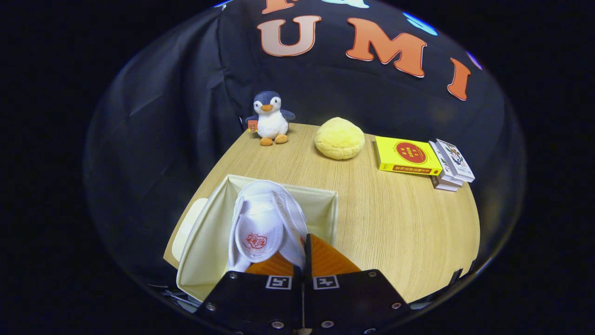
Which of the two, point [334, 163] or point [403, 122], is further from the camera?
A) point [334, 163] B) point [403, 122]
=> B
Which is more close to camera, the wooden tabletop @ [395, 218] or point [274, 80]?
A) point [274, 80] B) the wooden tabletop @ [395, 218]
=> B
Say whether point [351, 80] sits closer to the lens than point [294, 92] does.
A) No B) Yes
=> B
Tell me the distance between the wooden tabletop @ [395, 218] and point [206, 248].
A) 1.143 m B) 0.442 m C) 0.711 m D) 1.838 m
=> B
